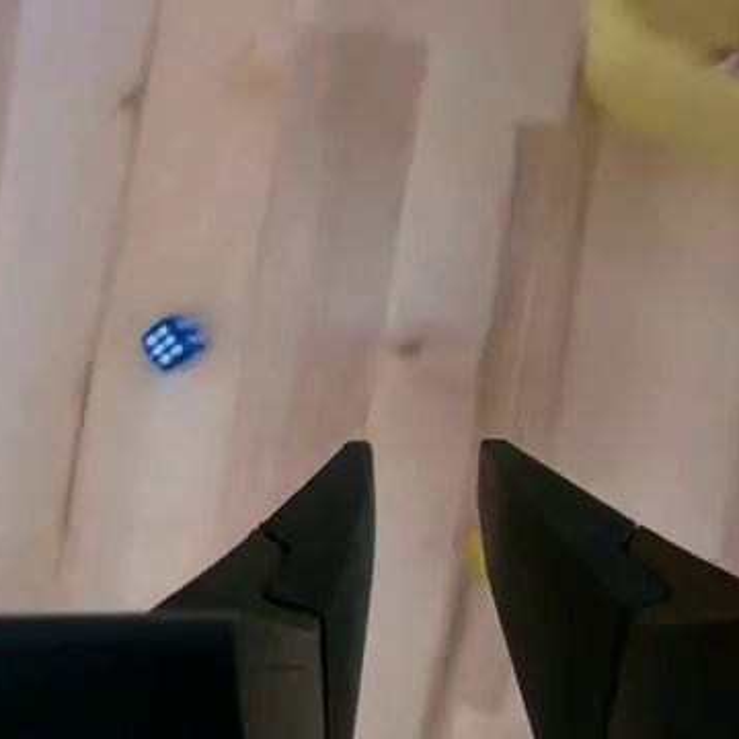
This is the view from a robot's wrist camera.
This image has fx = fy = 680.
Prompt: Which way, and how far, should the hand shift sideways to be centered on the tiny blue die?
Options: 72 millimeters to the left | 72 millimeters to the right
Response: 72 millimeters to the left

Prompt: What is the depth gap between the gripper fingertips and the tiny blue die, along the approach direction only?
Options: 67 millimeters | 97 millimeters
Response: 97 millimeters

